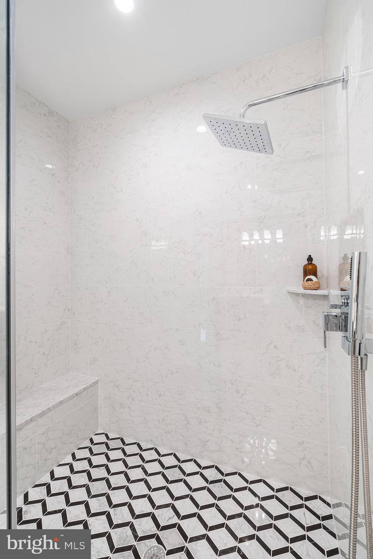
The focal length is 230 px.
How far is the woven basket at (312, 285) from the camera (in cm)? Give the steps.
Opposite edges: (302, 283), (320, 284)
Real size ≈ 10.4 cm
Apparent size = √((320 − 302)² + (284 − 283)²) = 18 px
Depth = focal length × real size ÷ apparent size = 230 × 10.4 ÷ 18 = 132.9 cm
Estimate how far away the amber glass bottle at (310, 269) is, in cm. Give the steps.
Opposite edges: (310, 254), (303, 281)
Real size ≈ 15.5 cm
Apparent size = √((310 − 303)² + (281 − 254)²) = 28 px
Depth = focal length × real size ÷ apparent size = 230 × 15.5 ÷ 28 = 127.3 cm
